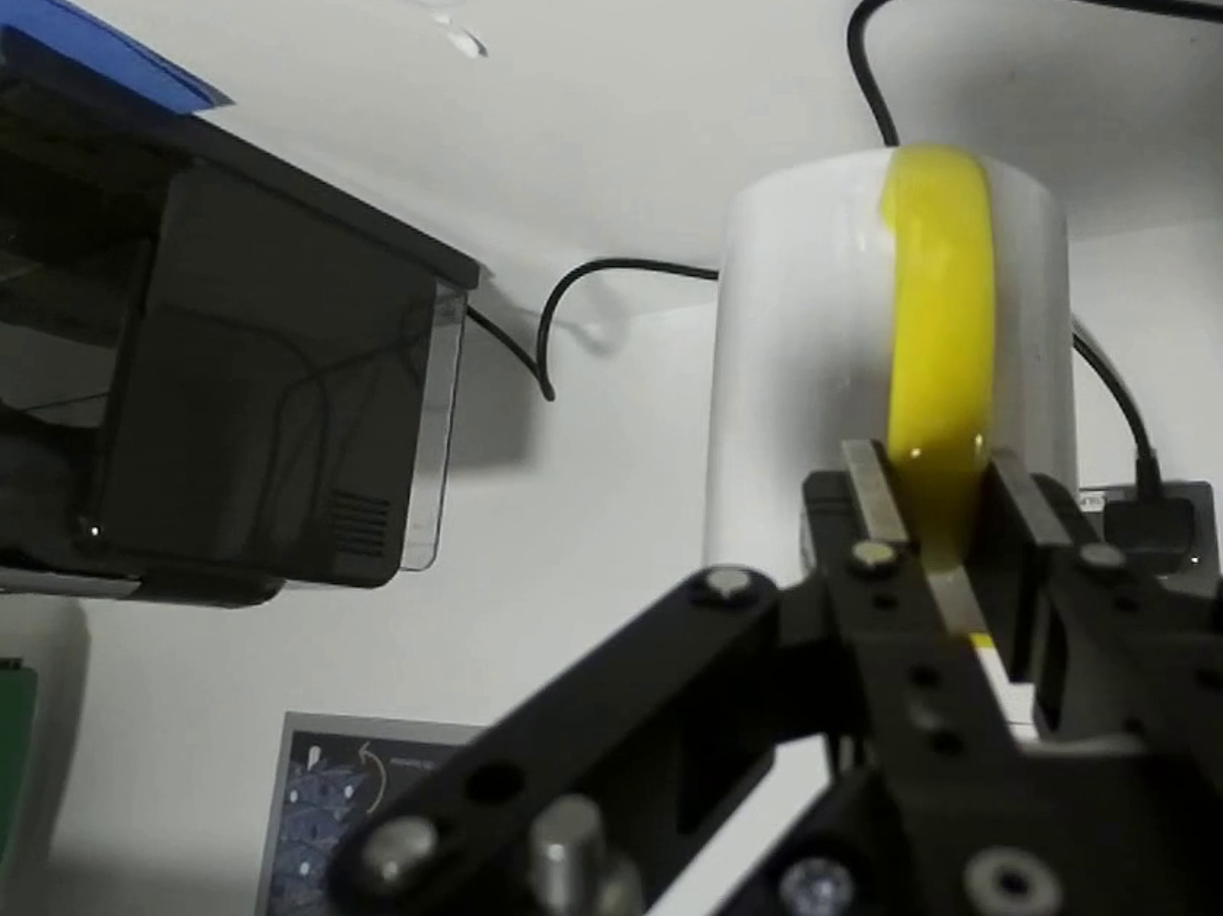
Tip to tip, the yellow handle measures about 0.07 m.
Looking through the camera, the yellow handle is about 0.16 m away.
